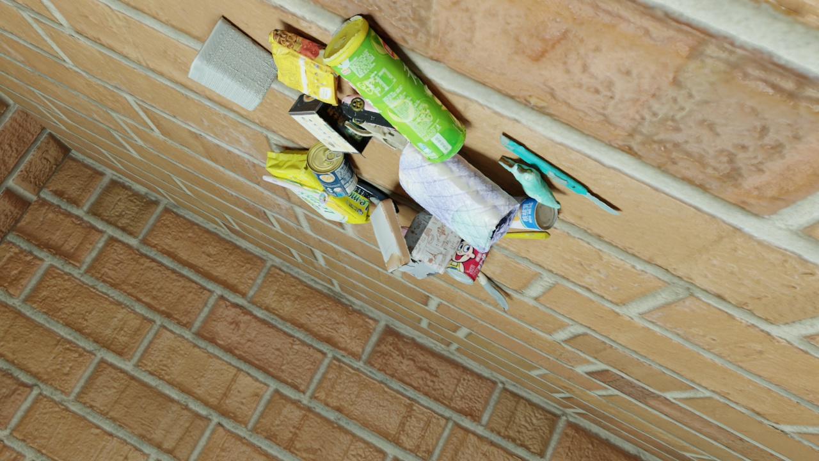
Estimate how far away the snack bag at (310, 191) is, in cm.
133.7
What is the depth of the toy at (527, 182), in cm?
84.9
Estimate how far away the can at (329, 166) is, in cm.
117.5
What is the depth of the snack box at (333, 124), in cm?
99.6
